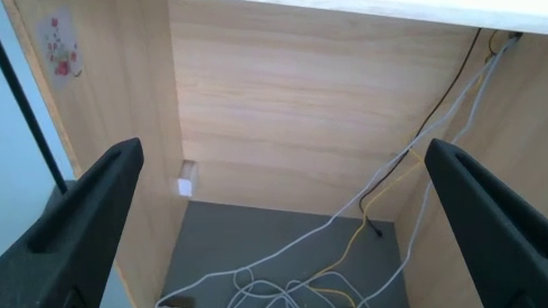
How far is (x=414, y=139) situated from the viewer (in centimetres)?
109.3

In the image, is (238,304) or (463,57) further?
(238,304)

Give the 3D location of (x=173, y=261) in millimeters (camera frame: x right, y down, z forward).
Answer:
(-323, 346, 1171)

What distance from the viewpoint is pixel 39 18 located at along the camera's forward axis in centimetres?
40.6

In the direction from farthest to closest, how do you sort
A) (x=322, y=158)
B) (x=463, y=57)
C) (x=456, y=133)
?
(x=322, y=158)
(x=456, y=133)
(x=463, y=57)

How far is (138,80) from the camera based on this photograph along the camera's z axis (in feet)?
2.385

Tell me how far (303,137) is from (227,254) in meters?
0.460

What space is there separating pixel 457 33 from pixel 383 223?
27.90 inches

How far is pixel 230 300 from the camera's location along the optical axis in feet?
3.663

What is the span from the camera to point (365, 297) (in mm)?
1166

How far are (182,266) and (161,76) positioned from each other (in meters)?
0.613

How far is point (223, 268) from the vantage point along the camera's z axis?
3.866 feet

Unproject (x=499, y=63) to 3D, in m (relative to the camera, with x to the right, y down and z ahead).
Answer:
(0.512, -0.205, 0.876)

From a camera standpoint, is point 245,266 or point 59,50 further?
point 245,266

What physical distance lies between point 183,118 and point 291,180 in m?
0.412

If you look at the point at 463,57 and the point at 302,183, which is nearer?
the point at 463,57

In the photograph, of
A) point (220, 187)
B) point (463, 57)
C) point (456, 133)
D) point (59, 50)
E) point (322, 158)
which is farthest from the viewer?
point (220, 187)

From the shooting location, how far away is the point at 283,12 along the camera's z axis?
86.3 centimetres

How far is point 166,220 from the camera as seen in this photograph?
1.040 meters

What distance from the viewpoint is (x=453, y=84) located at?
0.961m

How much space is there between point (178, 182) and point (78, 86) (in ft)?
2.133

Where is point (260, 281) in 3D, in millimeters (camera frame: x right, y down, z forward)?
(-46, 404, 1162)

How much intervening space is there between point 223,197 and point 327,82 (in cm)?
59.0
